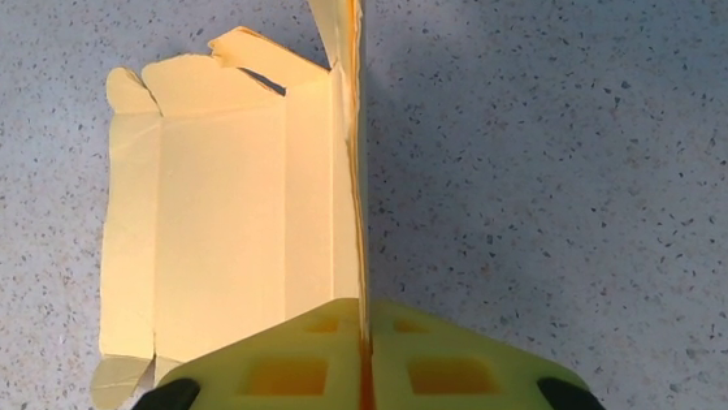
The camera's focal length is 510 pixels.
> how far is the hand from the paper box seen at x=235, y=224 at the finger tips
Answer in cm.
21.1 cm
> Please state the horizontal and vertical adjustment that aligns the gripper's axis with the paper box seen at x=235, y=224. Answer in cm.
left by 7.2 cm, down by 10.2 cm
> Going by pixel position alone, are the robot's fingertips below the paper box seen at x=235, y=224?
yes
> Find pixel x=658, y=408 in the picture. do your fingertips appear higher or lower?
higher
